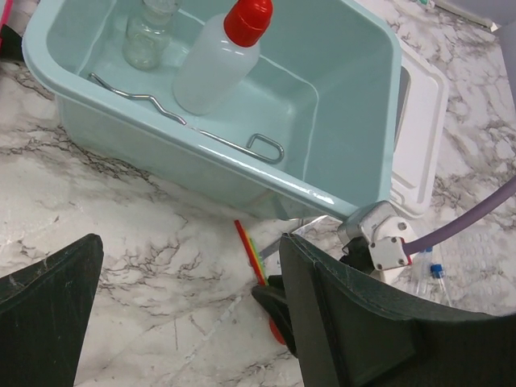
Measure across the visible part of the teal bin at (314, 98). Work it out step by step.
Physical size ≈ 29.1 cm
Edge pixels: (58, 110), (396, 110)
Apparent size = 396 - 58 = 338 px
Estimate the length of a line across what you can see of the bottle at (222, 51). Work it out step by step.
Physical size ≈ 5.6 cm
Edge pixels: (198, 38), (251, 68)
Apparent size = sqrt((251 - 198)^2 + (68 - 38)^2) = 61 px
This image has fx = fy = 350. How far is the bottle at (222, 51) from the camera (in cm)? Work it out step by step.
Depth = focal length * physical size / apparent size = 350 * 5.6 / 61 = 32.1 cm
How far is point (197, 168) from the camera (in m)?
0.30
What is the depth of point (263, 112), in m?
0.44
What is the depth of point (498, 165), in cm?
62.9
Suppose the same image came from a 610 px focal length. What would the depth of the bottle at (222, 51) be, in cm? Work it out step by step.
Depth = focal length * physical size / apparent size = 610 * 5.6 / 61 = 56.0 cm
